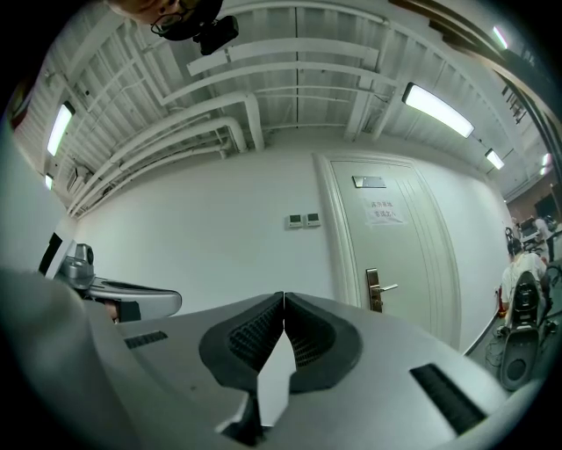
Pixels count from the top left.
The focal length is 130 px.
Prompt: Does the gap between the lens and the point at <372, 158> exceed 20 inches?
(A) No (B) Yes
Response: B

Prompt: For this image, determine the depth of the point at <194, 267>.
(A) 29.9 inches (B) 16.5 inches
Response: A

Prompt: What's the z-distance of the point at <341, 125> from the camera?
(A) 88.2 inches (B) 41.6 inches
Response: B

